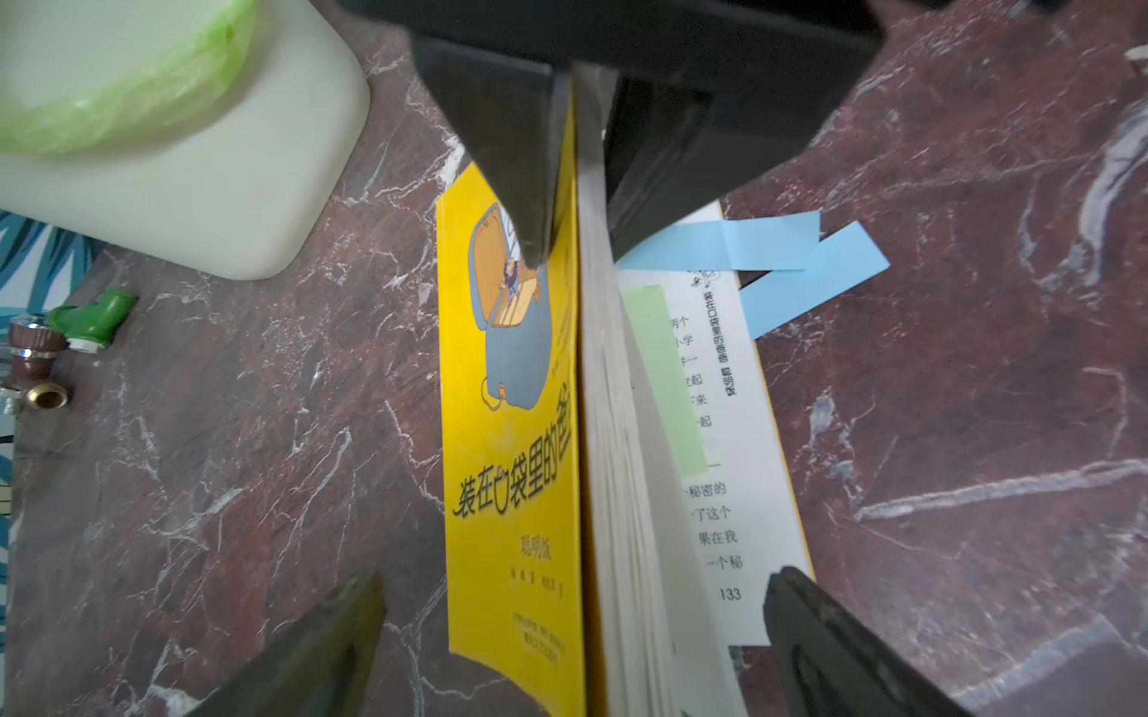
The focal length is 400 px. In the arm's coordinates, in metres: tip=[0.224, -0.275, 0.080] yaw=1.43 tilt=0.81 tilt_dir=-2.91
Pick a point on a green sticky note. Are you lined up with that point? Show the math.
Green sticky note: at (665, 379)
Spot straight below the gripper: (639, 540)
Offset right in the image ≈ 0.015 m
Offset up in the image ≈ 0.060 m
Image right, in the arm's axes = (cos(yaw), sin(yaw)) = (cos(1.43), sin(1.43)) = (0.140, 0.990)
Image up, in the arm's axes = (-sin(yaw), cos(yaw)) = (-0.990, 0.140)
Move = offset right × image right + offset up × image up = 0.015 × (0.140, 0.990) + 0.060 × (-0.990, 0.140) = (-0.057, 0.023) m
Goal = tip + move = (0.224, -0.275) + (-0.057, 0.023) = (0.167, -0.252) m
Length of the move = √((-0.057)² + 0.023²) = 0.061 m
Lined up (within 0.02 m)? 0.061 ≥ 0.02, so no
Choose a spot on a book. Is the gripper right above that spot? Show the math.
Book: at (509, 434)
Spot straight below the gripper: (639, 540)
Offset right in the image ≈ -0.043 m
Offset up in the image ≈ 0.037 m
Image right, in the arm's axes = (cos(yaw), sin(yaw)) = (cos(1.43), sin(1.43)) = (0.140, 0.990)
Image up, in the arm's axes = (-sin(yaw), cos(yaw)) = (-0.990, 0.140)
Move = offset right × image right + offset up × image up = -0.043 × (0.140, 0.990) + 0.037 × (-0.990, 0.140) = (-0.043, -0.037) m
Goal = tip + move = (0.224, -0.275) + (-0.043, -0.037) = (0.181, -0.312) m
Length of the move = √((-0.043)² + (-0.037)²) = 0.057 m
Lined up (within 0.02 m)? 0.057 ≥ 0.02, so no
